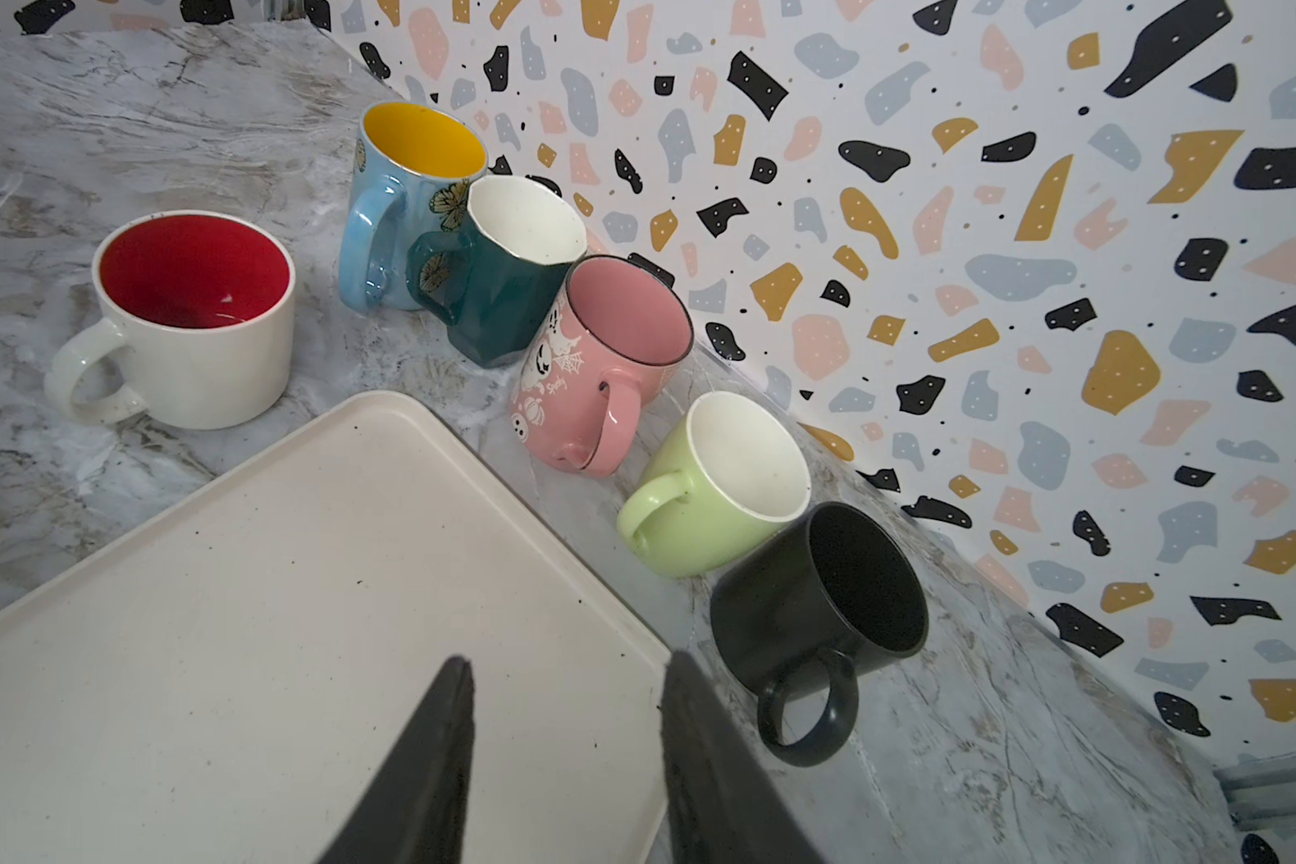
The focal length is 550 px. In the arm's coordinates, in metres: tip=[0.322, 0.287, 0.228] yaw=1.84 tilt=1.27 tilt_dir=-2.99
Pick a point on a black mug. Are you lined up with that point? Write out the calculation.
Black mug: at (819, 605)
Spot straight below the gripper: (386, 847)
Offset right in the picture: about 0.190 m
Offset up in the picture: about 0.088 m
Picture right, in the arm's axes = (cos(yaw), sin(yaw)) = (cos(1.84), sin(1.84)) = (-0.266, 0.964)
Picture up, in the arm's axes = (-sin(yaw), cos(yaw)) = (-0.964, -0.266)
Move = offset right * picture right + offset up * picture up = 0.190 * (-0.266, 0.964) + 0.088 * (-0.964, -0.266) = (-0.135, 0.160) m
Target = tip + move = (0.322, 0.287) + (-0.135, 0.160) = (0.187, 0.447) m
Length of the move = sqrt((-0.135)^2 + 0.160^2) = 0.209 m
Lined up (within 0.02 m)? 0.209 >= 0.02, so no
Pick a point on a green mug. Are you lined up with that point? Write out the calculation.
Green mug: at (721, 441)
Spot straight below the gripper: (386, 847)
Offset right in the picture: about 0.159 m
Offset up in the picture: about 0.186 m
Picture right, in the arm's axes = (cos(yaw), sin(yaw)) = (cos(1.84), sin(1.84)) = (-0.266, 0.964)
Picture up, in the arm's axes = (-sin(yaw), cos(yaw)) = (-0.964, -0.266)
Move = offset right * picture right + offset up * picture up = 0.159 * (-0.266, 0.964) + 0.186 * (-0.964, -0.266) = (-0.222, 0.104) m
Target = tip + move = (0.322, 0.287) + (-0.222, 0.104) = (0.100, 0.391) m
Length of the move = sqrt((-0.222)^2 + 0.104^2) = 0.245 m
Lined up (within 0.02 m)? 0.245 >= 0.02, so no
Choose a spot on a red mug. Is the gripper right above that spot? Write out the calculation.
Red mug: at (568, 377)
Spot straight below the gripper: (386, 847)
Offset right in the picture: about 0.051 m
Offset up in the picture: about 0.196 m
Picture right, in the arm's axes = (cos(yaw), sin(yaw)) = (cos(1.84), sin(1.84)) = (-0.266, 0.964)
Picture up, in the arm's axes = (-sin(yaw), cos(yaw)) = (-0.964, -0.266)
Move = offset right * picture right + offset up * picture up = 0.051 * (-0.266, 0.964) + 0.196 * (-0.964, -0.266) = (-0.203, -0.003) m
Target = tip + move = (0.322, 0.287) + (-0.203, -0.003) = (0.119, 0.284) m
Length of the move = sqrt((-0.203)^2 + (-0.003)^2) = 0.203 m
Lined up (within 0.02 m)? 0.203 >= 0.02, so no
